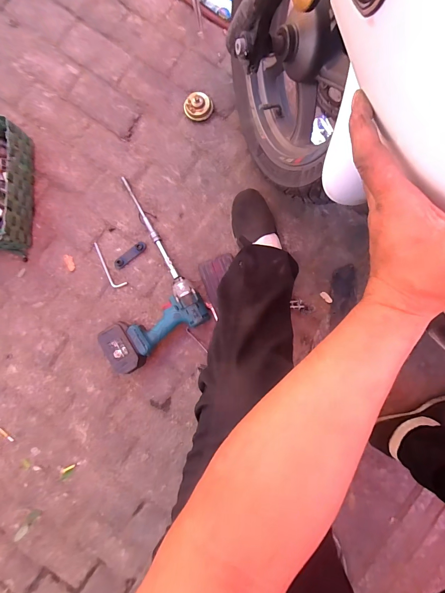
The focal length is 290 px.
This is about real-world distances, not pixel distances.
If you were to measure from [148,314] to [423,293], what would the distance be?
67.2 cm

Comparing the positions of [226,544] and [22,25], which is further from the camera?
[22,25]

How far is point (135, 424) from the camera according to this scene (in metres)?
0.764

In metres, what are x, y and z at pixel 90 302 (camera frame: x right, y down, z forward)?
(-0.355, 0.017, 0.789)

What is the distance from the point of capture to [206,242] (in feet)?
2.558

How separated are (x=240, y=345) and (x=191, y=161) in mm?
627

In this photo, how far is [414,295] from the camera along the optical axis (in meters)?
0.215

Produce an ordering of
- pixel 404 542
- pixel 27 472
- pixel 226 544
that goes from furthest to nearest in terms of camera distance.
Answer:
pixel 27 472
pixel 404 542
pixel 226 544

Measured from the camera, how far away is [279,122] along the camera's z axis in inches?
26.32

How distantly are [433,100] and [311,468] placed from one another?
0.280 metres

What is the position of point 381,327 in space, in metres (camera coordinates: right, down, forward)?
(0.122, 0.024, 0.225)

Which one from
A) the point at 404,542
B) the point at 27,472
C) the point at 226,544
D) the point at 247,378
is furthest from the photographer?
the point at 27,472

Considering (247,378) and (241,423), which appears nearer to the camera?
(241,423)

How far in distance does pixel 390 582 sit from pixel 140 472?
2.170ft

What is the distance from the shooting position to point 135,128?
0.807m

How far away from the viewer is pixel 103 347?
0.699 meters

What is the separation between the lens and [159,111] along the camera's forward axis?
0.805m

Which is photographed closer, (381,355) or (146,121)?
(381,355)

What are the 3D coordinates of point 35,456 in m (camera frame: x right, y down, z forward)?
(-0.497, 0.425, 0.778)

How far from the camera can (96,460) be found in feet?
2.521

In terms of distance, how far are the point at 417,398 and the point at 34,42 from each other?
1.427 metres

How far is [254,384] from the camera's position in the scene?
0.293 metres

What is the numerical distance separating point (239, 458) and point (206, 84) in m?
0.899
